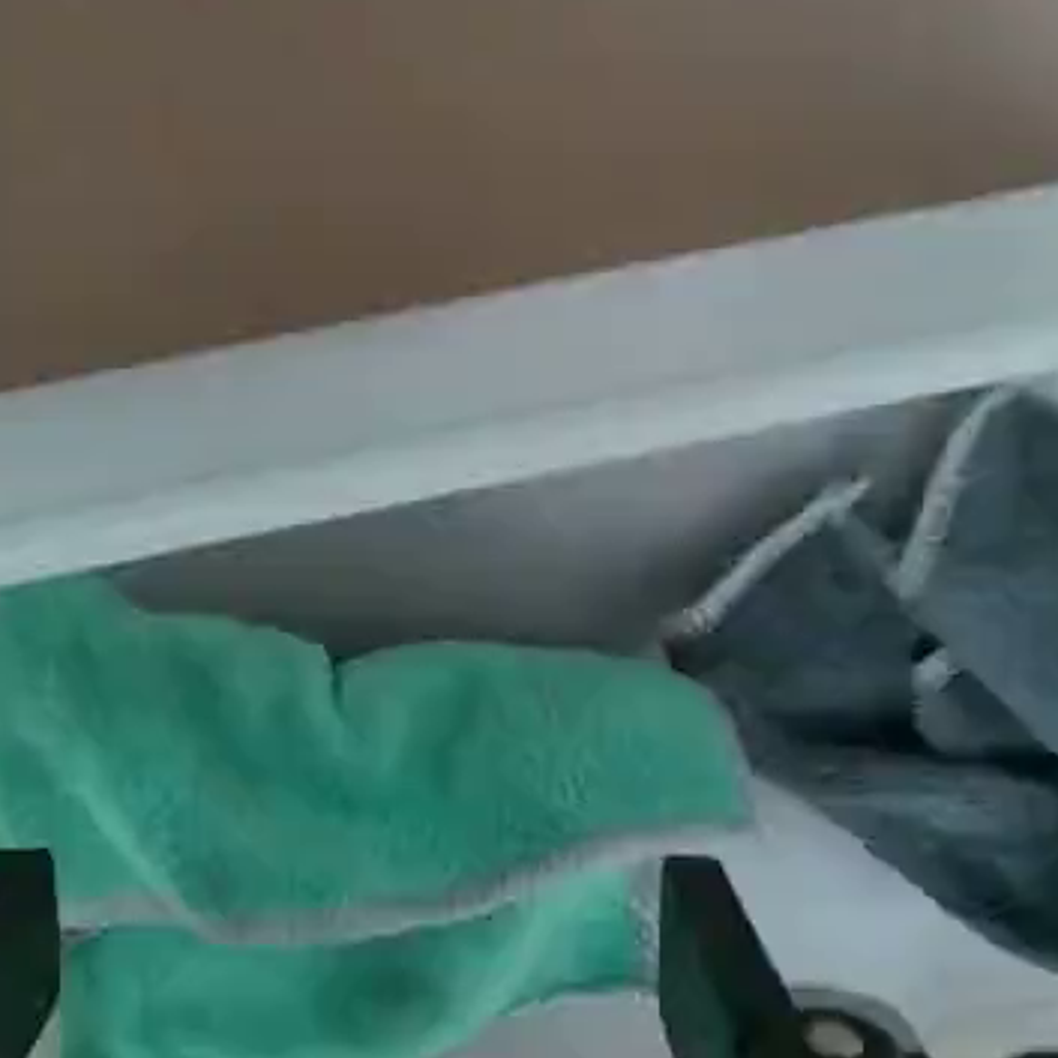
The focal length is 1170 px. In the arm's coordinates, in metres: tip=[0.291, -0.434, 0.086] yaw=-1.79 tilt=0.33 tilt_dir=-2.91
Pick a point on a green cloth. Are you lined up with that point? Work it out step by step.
Green cloth: at (337, 864)
Going straight down, the gripper lands at: (327, 579)
Error right in the image ≈ -0.003 m
Error up in the image ≈ -0.025 m
Image right, in the arm's axes = (cos(yaw), sin(yaw)) = (cos(-1.79), sin(-1.79)) = (-0.217, -0.976)
Image up, in the arm's axes = (-sin(yaw), cos(yaw)) = (0.976, -0.217)
Move = error right × image right + error up × image up = -0.003 × (-0.217, -0.976) + (-0.025) × (0.976, -0.217) = (-0.024, 0.008) m
Target = tip + move = (0.291, -0.434) + (-0.024, 0.008) = (0.267, -0.426) m
Distance to move = √((-0.024)² + 0.008²) = 0.025 m
Lined up (within 0.02 m)? 0.025 ≥ 0.02, so no
